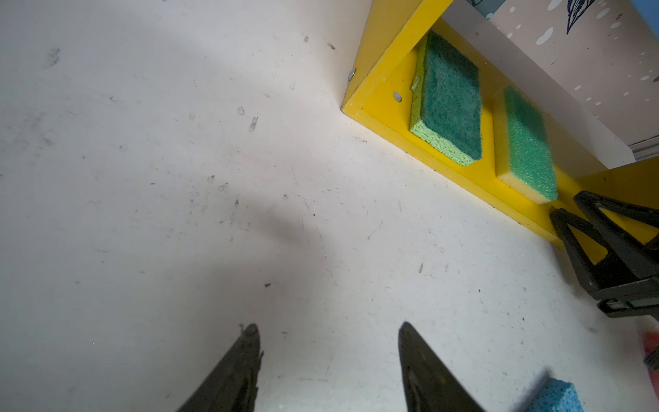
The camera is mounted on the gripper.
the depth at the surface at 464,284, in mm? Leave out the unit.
197
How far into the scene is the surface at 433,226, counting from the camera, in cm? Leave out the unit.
19.9
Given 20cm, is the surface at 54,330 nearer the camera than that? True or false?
True
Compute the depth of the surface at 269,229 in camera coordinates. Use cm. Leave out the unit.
13.9
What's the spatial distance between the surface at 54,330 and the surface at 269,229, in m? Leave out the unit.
0.093
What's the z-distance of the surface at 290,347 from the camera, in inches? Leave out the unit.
5.0
